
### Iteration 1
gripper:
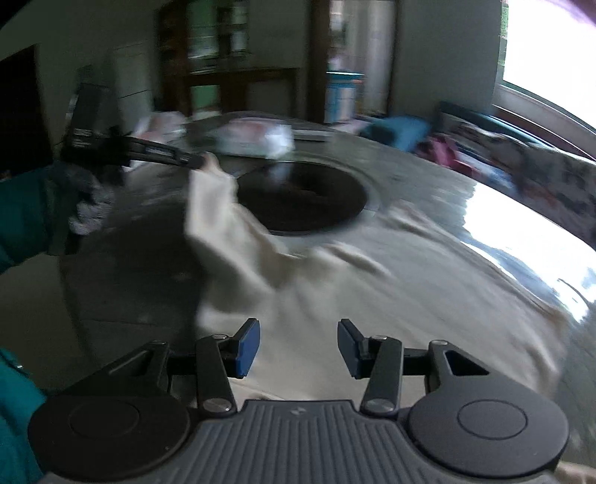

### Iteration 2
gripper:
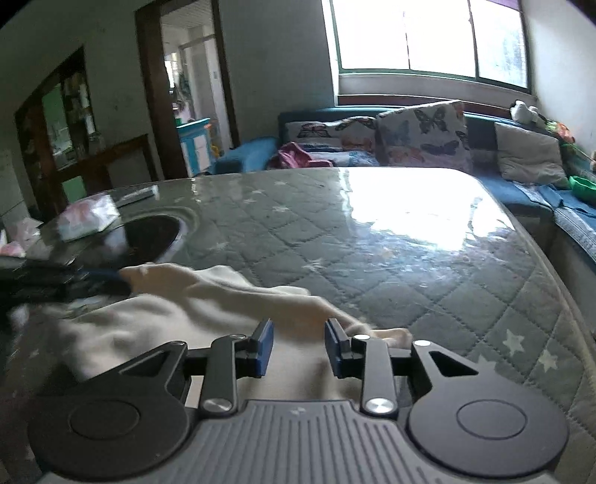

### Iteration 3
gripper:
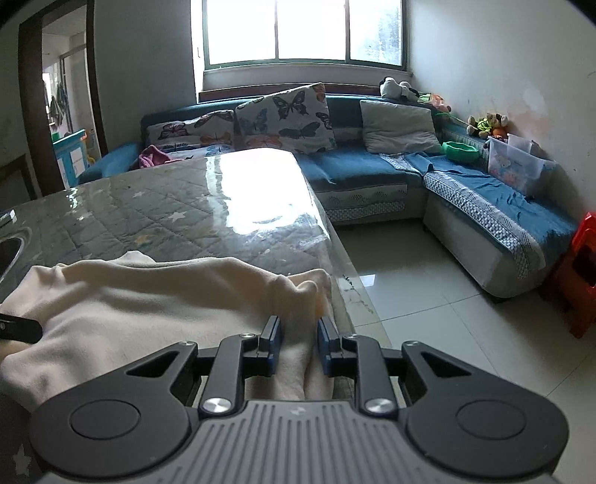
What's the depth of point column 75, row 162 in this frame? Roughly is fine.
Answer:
Around 230 centimeters.
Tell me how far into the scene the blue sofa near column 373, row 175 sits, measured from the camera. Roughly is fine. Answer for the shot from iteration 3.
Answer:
134 centimeters or so.
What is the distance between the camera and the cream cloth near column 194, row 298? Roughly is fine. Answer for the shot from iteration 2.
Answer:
Approximately 23 centimeters.
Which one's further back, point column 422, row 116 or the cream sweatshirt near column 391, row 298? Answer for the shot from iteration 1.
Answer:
My answer is point column 422, row 116.
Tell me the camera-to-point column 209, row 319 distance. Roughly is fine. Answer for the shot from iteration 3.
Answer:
Depth: 15 centimeters.
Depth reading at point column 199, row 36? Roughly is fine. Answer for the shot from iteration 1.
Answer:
That's 310 centimeters.
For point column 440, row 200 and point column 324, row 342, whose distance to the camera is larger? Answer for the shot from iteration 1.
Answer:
Point column 440, row 200.
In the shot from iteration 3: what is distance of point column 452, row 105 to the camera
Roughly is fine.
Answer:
Around 179 centimeters.
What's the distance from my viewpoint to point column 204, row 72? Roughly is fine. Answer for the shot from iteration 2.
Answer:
Its depth is about 327 centimeters.
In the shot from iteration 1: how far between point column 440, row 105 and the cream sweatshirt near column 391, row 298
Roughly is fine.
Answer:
roughly 183 centimeters
